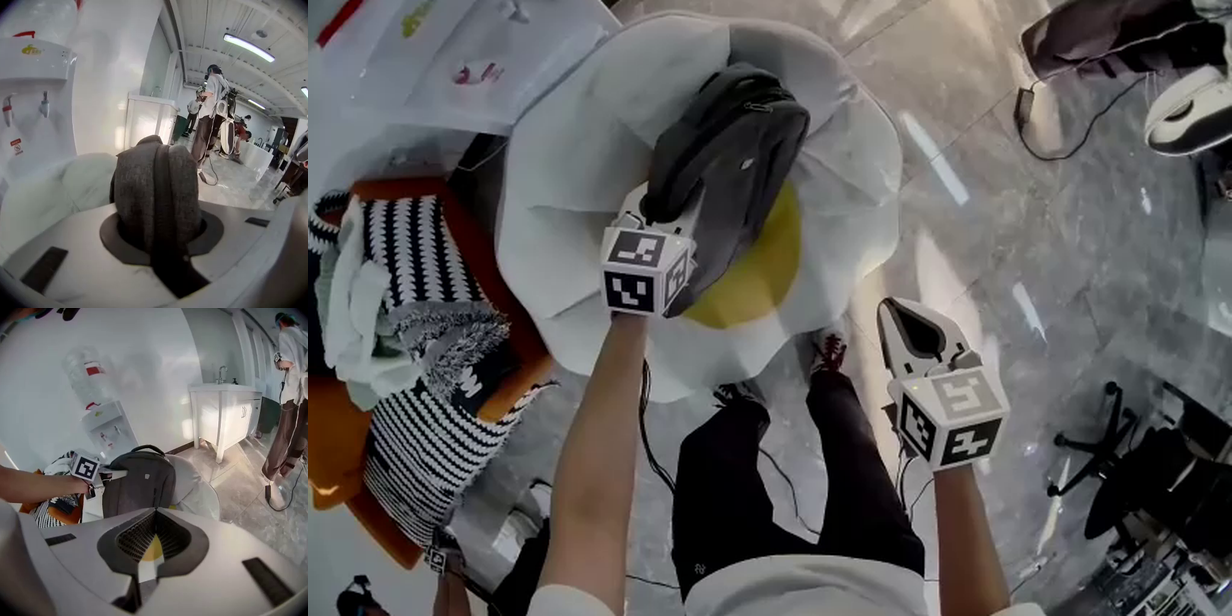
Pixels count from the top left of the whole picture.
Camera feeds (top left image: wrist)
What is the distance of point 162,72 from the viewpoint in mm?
1672

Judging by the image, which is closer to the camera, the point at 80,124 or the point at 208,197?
the point at 80,124

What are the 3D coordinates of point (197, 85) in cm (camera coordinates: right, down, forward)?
(231.0, -363.5, 378.6)

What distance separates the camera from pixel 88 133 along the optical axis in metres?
0.590

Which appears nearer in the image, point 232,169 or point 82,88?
point 82,88

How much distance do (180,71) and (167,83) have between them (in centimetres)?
160.5

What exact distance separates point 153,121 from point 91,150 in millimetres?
660

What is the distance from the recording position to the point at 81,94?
0.426 meters

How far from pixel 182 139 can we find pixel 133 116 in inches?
75.67

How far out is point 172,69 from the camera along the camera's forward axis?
2004 mm

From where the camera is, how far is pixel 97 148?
2.392ft

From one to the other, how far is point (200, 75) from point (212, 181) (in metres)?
4.615

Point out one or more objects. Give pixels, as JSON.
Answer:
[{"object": "white water dispenser", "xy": [29, 90]}]

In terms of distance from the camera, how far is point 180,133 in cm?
219.3

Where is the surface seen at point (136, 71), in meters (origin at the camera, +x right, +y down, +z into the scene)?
(-0.202, -0.929, 0.787)

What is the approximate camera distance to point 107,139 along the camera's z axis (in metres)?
0.808

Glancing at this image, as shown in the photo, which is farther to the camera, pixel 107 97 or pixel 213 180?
pixel 213 180

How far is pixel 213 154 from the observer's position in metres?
2.037
